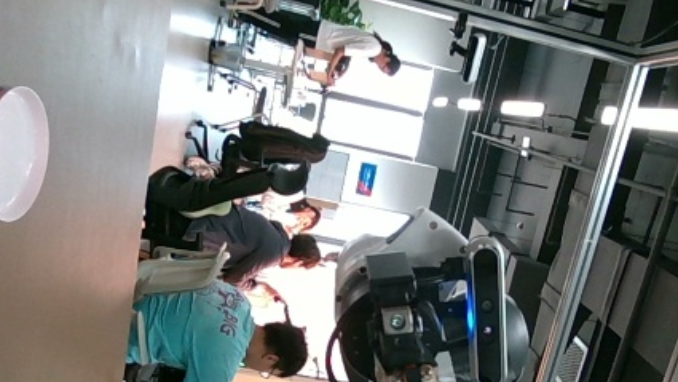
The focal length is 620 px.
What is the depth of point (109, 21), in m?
1.12
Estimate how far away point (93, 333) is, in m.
1.36
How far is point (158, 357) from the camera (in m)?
2.32
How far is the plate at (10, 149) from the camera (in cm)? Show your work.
Actual size ≈ 18.2 cm
Opposite edges: (9, 88), (9, 221)
Size in the image = 221 − 88 = 133 px
Distance from the camera = focal length × actual size ÷ size in the image = 620 × 18.2 ÷ 133 = 84.8 cm
